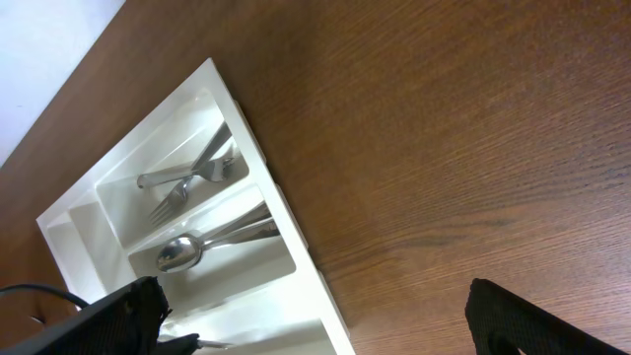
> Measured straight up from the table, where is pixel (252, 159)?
roughly 4.9 cm
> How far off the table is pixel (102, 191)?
roughly 4.2 cm
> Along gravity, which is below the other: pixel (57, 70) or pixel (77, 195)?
pixel (57, 70)
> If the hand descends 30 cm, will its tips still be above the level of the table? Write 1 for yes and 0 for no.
0
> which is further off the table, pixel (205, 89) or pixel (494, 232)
pixel (205, 89)
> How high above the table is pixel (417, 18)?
roughly 0.0 cm
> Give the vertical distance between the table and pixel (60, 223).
roughly 3.7 cm
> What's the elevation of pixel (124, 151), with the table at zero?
roughly 4.9 cm
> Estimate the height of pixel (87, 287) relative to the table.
roughly 3.0 cm
